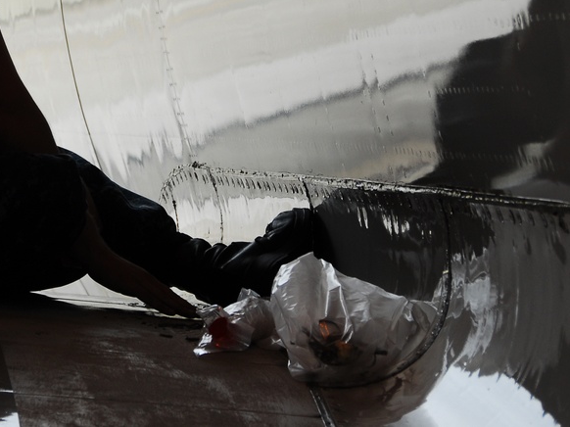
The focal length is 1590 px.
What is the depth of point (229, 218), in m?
2.688
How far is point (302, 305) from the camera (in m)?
2.306
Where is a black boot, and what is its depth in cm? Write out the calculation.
Location: (244, 258)
Edge pixels: (169, 283), (322, 230)
Apparent size = sqrt((322 - 169)^2 + (283 - 230)^2) = 162 px
Actual size: about 26.1 cm
Depth = focal length * actual size / apparent size = 1590 * 26.1 / 162 = 256.2 cm
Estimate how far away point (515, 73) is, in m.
2.061
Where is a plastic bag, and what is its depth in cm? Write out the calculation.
Location: (324, 324)
Edge pixels: (201, 314), (428, 332)
Apparent size = sqrt((428 - 201)^2 + (332 - 314)^2) = 228 px
Actual size: about 32.3 cm
Depth = focal length * actual size / apparent size = 1590 * 32.3 / 228 = 225.2 cm
